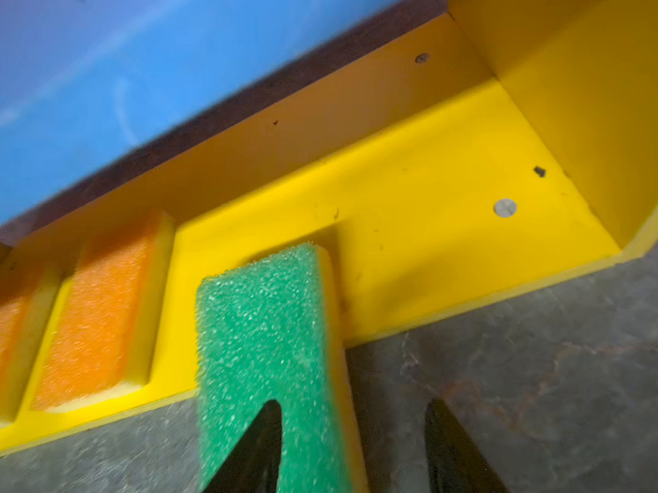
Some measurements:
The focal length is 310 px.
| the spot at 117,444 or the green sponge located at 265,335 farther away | spot at 117,444 |
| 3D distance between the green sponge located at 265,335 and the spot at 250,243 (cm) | 7.6 |
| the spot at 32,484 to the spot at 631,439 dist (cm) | 32.6 |
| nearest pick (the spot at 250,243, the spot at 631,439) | spot at 631,439 |
